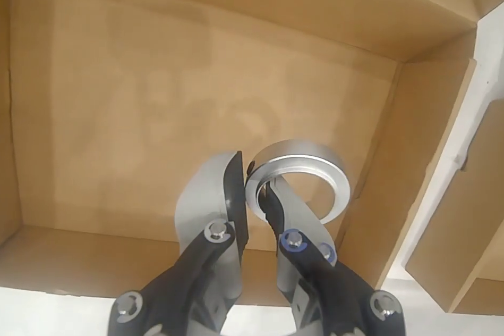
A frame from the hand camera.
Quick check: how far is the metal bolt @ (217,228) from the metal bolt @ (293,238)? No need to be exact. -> 0.03 m or so.
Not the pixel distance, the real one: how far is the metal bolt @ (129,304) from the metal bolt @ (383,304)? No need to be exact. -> That's roughly 0.07 m.
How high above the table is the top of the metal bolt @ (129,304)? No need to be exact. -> Its top is 0.16 m up.
